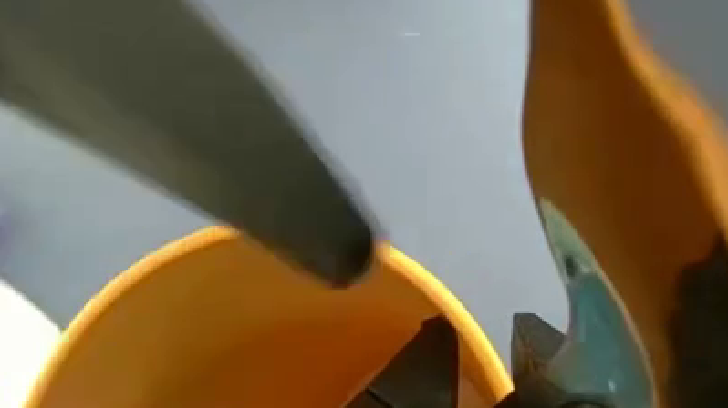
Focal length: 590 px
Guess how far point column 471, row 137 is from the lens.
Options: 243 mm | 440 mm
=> 243 mm
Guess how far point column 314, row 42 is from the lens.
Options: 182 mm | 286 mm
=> 286 mm
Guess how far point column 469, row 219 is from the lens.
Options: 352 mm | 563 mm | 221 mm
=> 221 mm
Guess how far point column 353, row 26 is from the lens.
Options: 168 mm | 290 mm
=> 290 mm
